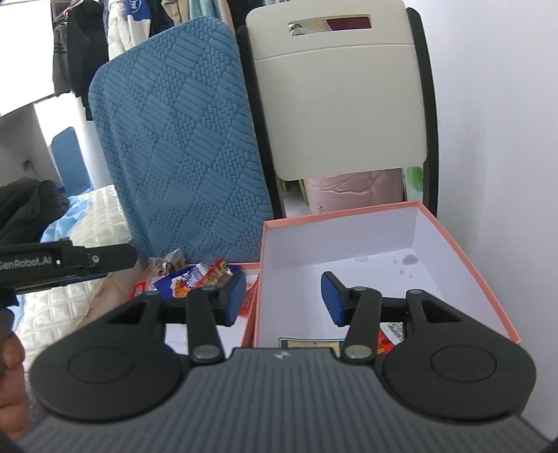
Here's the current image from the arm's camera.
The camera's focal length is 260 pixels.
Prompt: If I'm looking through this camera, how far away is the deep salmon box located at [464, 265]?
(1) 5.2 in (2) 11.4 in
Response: 2

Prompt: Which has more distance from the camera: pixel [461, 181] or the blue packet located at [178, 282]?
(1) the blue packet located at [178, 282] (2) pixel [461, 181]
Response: 2

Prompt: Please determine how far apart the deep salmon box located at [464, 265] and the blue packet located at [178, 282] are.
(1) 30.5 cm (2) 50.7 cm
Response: 2

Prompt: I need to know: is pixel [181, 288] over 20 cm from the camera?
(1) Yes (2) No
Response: 1

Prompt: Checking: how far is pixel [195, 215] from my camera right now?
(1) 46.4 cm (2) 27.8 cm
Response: 1

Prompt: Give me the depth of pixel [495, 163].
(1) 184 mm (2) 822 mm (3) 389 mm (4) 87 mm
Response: 3

